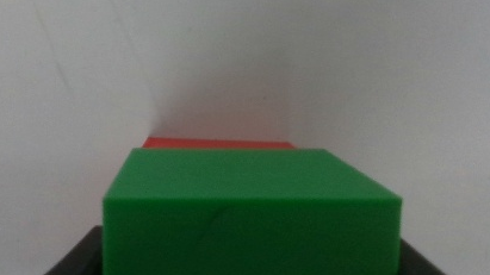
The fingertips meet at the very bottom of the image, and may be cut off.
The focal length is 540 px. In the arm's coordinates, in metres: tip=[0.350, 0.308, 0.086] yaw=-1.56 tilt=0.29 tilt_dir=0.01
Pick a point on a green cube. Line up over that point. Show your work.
Green cube: at (249, 244)
Spot straight below the gripper: (236, 273)
Gap right in the image ≈ 0.001 m
Gap up in the image ≈ 0.013 m
Image right, in the arm's axes = (cos(yaw), sin(yaw)) = (cos(-1.56), sin(-1.56)) = (0.011, -1.000)
Image up, in the arm's axes = (-sin(yaw), cos(yaw)) = (1.000, 0.011)
Move = gap right · image right + gap up · image up = 0.001 · (0.011, -1.000) + 0.013 · (1.000, 0.011) = (0.013, -0.001) m
Target = tip + move = (0.350, 0.308) + (0.013, -0.001) = (0.363, 0.307) m
Length of the move = √(0.013² + (-0.001)²) = 0.013 m
Lined up to begin with (within 0.02 m)? 0.013 < 0.02, so yes
